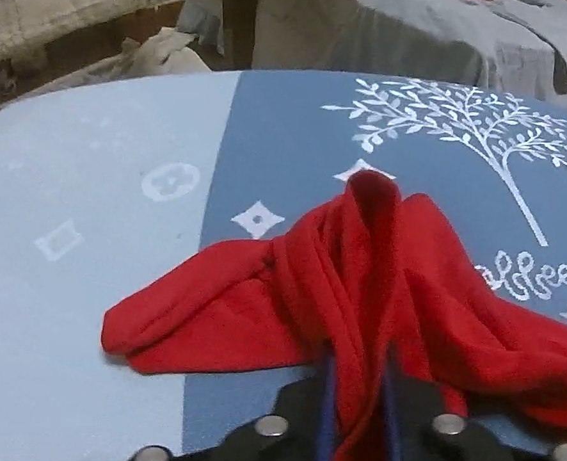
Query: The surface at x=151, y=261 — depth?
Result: 168 millimetres.
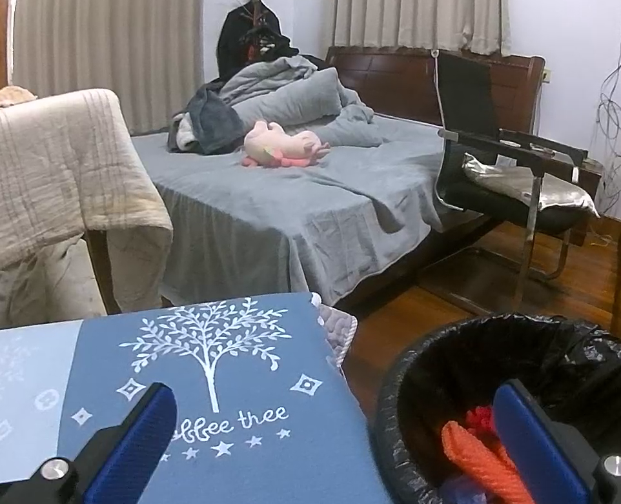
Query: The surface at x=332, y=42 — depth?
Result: 2932 millimetres.
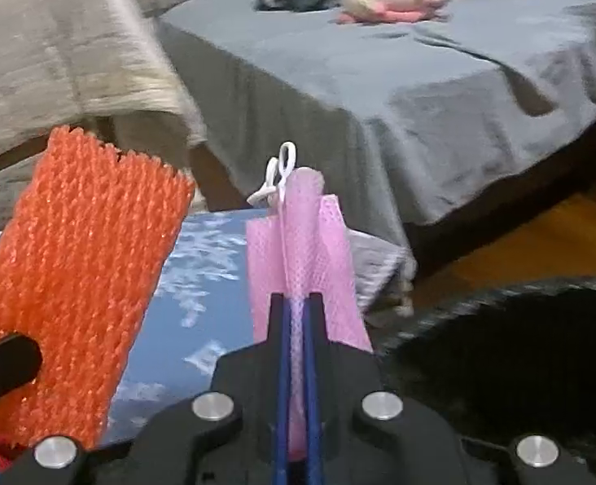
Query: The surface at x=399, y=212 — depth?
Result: 898 millimetres.
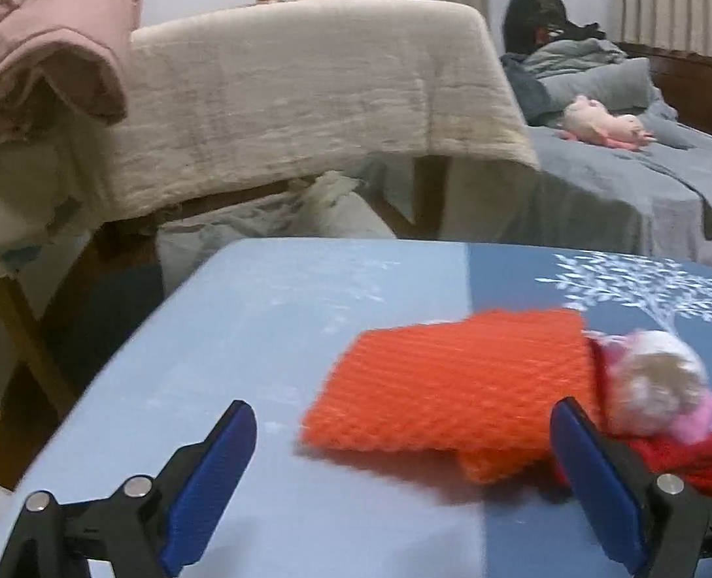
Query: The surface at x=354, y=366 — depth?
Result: 230 millimetres.
